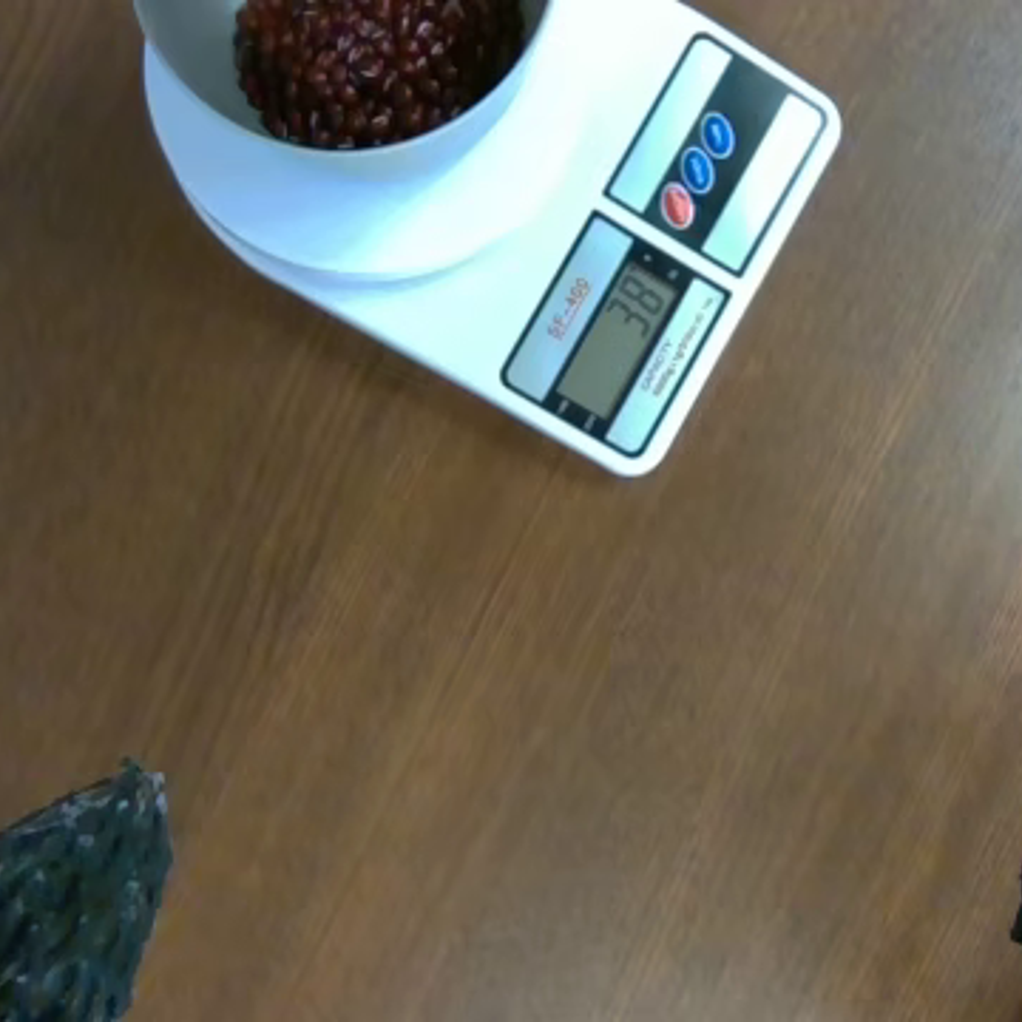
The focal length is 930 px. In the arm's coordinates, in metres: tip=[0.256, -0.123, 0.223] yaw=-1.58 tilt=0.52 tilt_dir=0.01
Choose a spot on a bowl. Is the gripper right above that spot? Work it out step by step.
Bowl: at (208, 58)
Where the gripper would land: (615, 649)
Offset right in the image ≈ -0.124 m
Offset up in the image ≈ 0.182 m
Image right, in the arm's axes = (cos(yaw), sin(yaw)) = (cos(-1.58), sin(-1.58)) = (-0.009, -1.000)
Image up, in the arm's axes = (-sin(yaw), cos(yaw)) = (1.000, -0.009)
Move = offset right × image right + offset up × image up = -0.124 × (-0.009, -1.000) + 0.182 × (1.000, -0.009) = (0.183, 0.122) m
Target = tip + move = (0.256, -0.123) + (0.183, 0.122) = (0.439, -0.001) m
Length of the move = √(0.183² + 0.122²) = 0.220 m
Lined up (within 0.02 m)? 0.220 ≥ 0.02, so no
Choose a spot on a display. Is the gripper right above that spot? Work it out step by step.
Display: at (640, 302)
Where the gripper would land: (615, 649)
Offset right in the image ≈ 0.008 m
Offset up in the image ≈ 0.120 m
Image right, in the arm's axes = (cos(yaw), sin(yaw)) = (cos(-1.58), sin(-1.58)) = (-0.009, -1.000)
Image up, in the arm's axes = (-sin(yaw), cos(yaw)) = (1.000, -0.009)
Move = offset right × image right + offset up × image up = 0.008 × (-0.009, -1.000) + 0.120 × (1.000, -0.009) = (0.120, -0.009) m
Target = tip + move = (0.256, -0.123) + (0.120, -0.009) = (0.376, -0.132) m
Length of the move = √(0.120² + (-0.009)²) = 0.120 m
Lined up (within 0.02 m)? 0.120 ≥ 0.02, so no
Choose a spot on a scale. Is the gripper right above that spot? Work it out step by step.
Scale: at (549, 265)
Where the gripper would land: (615, 649)
Offset right in the image ≈ -0.023 m
Offset up in the image ≈ 0.132 m
Image right, in the arm's axes = (cos(yaw), sin(yaw)) = (cos(-1.58), sin(-1.58)) = (-0.009, -1.000)
Image up, in the arm's axes = (-sin(yaw), cos(yaw)) = (1.000, -0.009)
Move = offset right × image right + offset up × image up = -0.023 × (-0.009, -1.000) + 0.132 × (1.000, -0.009) = (0.132, 0.022) m
Target = tip + move = (0.256, -0.123) + (0.132, 0.022) = (0.388, -0.101) m
Length of the move = √(0.132² + 0.022²) = 0.134 m
Lined up (within 0.02 m)? 0.134 ≥ 0.02, so no
